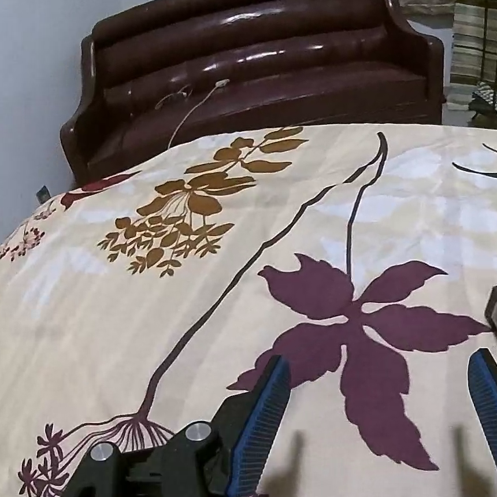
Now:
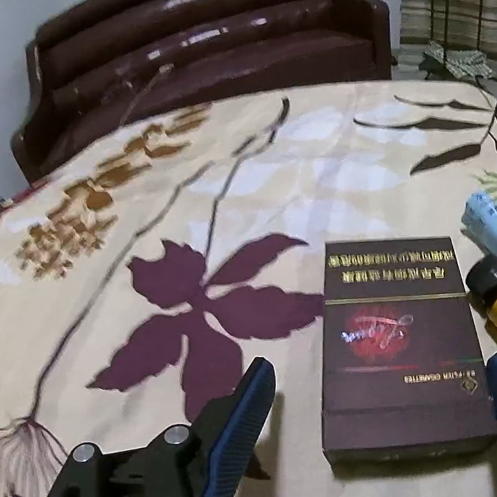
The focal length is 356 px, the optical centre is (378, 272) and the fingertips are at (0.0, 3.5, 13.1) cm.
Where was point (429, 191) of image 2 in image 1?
out of view
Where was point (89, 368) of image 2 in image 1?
[225, 368]
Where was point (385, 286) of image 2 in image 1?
out of view
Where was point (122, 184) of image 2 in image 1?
[229, 192]
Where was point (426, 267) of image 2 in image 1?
out of view
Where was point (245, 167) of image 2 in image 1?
[368, 196]
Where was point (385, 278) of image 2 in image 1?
out of view
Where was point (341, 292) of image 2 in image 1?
out of view
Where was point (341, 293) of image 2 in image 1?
out of view
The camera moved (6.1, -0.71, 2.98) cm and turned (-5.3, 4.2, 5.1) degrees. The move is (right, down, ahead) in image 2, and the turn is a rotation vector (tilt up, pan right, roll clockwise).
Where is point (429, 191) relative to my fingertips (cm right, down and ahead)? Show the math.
Match in image 1: out of view, so can't triangulate
Estimated depth ≈ 20.5 cm
Right of the camera = (x − centre x) × depth ÷ focal length = (429 − 378) × 20.5 ÷ 356 = 2.9 cm
Down from the camera = (y − centre y) × depth ÷ focal length = (191 − 272) × 20.5 ÷ 356 = -4.7 cm
Offset = (right, down, depth) − fingertips = (2.9, -4.7, 20.5) − (0.0, 3.5, 13.1) = (2.9, -8.2, 7.4) cm
If I closed now, would that point be between the fingertips? no
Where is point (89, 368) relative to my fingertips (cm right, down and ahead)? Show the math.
Match in image 1: (225, 368)
Lens distortion: too large to triangulate
Estimated depth ≈ 13.0 cm
Right of the camera ≈ -14.6 cm
Down from the camera ≈ 4.8 cm
Offset = (right, down, depth) − fingertips = (-14.6, 4.8, 13.0) − (0.0, 3.5, 13.1) = (-14.6, 1.3, -0.1) cm
If I closed now, would that point be between the fingertips? no
